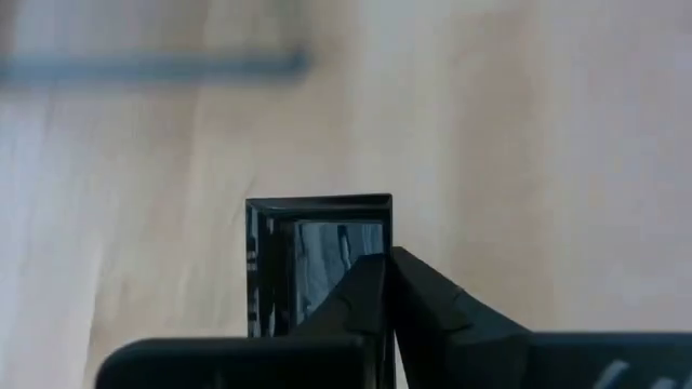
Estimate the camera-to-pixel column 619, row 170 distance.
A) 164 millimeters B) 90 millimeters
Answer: A) 164 millimeters
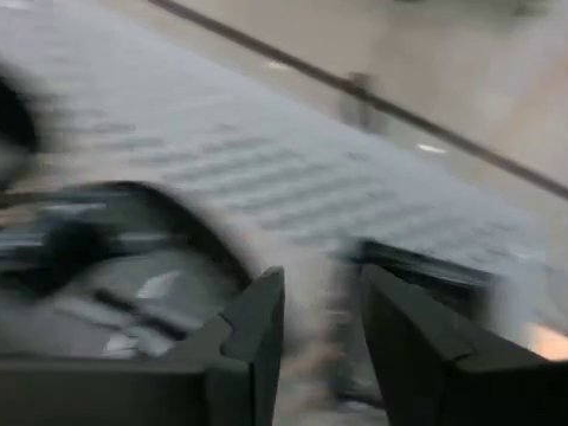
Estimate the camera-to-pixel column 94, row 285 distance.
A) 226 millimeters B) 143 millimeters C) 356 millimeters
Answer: B) 143 millimeters
